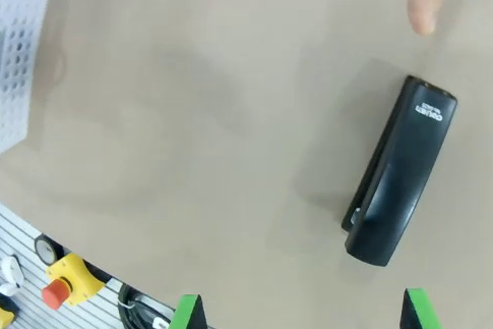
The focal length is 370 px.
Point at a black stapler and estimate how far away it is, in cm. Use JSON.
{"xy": [405, 155], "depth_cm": 20.9}
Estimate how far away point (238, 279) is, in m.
0.312
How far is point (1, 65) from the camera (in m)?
0.219
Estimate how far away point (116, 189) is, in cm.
29.9
